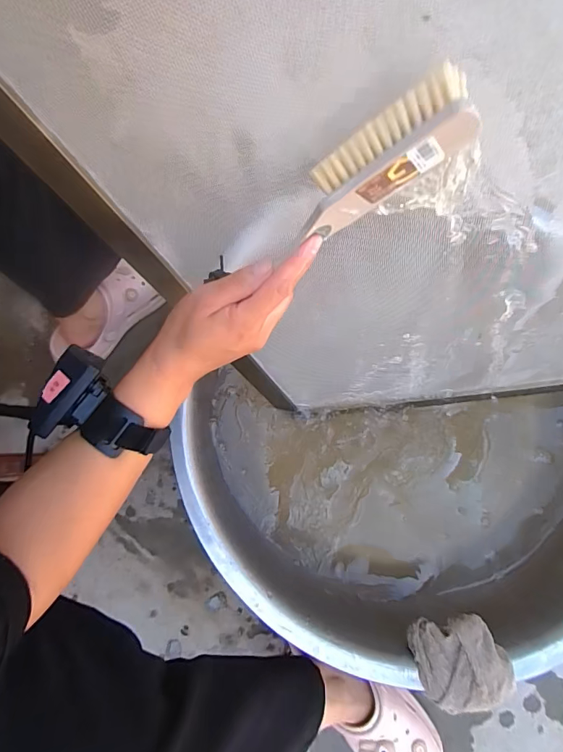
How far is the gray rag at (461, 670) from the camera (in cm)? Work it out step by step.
Edge pixels: (415, 664), (512, 664)
Real size ≈ 10.9 cm
Size in the image = 512 − 415 = 97 px
Focal length ≈ 410 px
Distance = focal length × real size / size in the image = 410 × 10.9 / 97 = 46.1 cm
